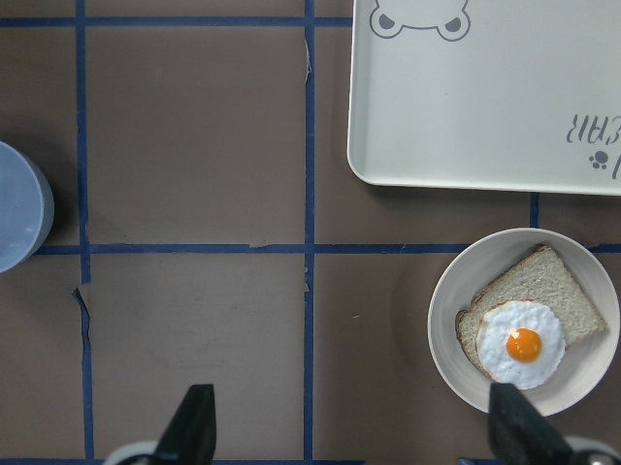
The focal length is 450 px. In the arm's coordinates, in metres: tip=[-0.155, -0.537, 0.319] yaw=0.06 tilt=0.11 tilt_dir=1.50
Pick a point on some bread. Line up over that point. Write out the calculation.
Bread: pixel (539, 278)
Spot straight below the gripper: (323, 285)
Error right in the image ≈ 0.222 m
Error up in the image ≈ 0.006 m
Image right, in the arm's axes = (cos(yaw), sin(yaw)) = (cos(0.06), sin(0.06)) = (0.998, 0.060)
Image up, in the arm's axes = (-sin(yaw), cos(yaw)) = (-0.060, 0.998)
Move = error right * image right + error up * image up = 0.222 * (0.998, 0.060) + 0.006 * (-0.060, 0.998) = (0.221, 0.019) m
New position = tip + move = (-0.155, -0.537) + (0.221, 0.019) = (0.066, -0.518) m
Distance to move = sqrt(0.221^2 + 0.019^2) = 0.222 m
Lined up already (within 0.02 m)? 0.222 >= 0.02, so no
